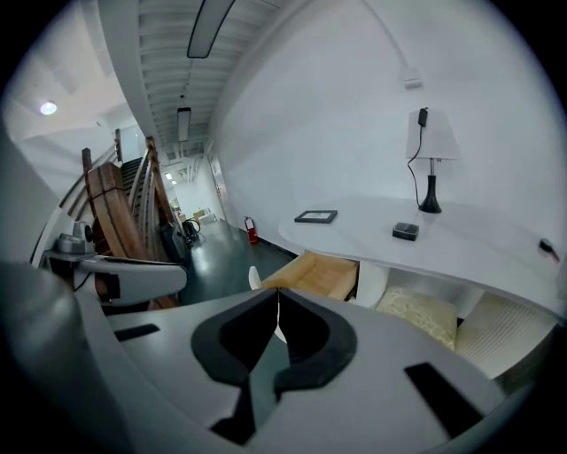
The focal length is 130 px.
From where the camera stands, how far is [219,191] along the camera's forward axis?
128.93 inches

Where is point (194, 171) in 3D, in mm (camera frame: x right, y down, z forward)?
(-3165, -1860, 4157)

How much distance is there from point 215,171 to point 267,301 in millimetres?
3571

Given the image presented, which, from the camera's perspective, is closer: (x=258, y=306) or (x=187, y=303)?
(x=258, y=306)

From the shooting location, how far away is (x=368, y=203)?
585 millimetres

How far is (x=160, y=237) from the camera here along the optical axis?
4.812 ft

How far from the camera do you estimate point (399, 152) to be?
480 millimetres

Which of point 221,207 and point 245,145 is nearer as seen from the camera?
point 245,145

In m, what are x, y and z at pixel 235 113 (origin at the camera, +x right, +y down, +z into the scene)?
(-0.634, -1.472, 1.457)

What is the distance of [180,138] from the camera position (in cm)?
205.5

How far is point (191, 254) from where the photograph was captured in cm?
228.2

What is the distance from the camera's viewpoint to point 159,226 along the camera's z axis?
1.547 m

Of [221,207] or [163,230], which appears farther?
[221,207]

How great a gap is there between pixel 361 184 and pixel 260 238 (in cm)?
170.2

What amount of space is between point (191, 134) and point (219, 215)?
2511mm

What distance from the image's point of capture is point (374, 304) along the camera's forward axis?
46.0 centimetres

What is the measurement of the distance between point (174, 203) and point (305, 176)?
5009mm
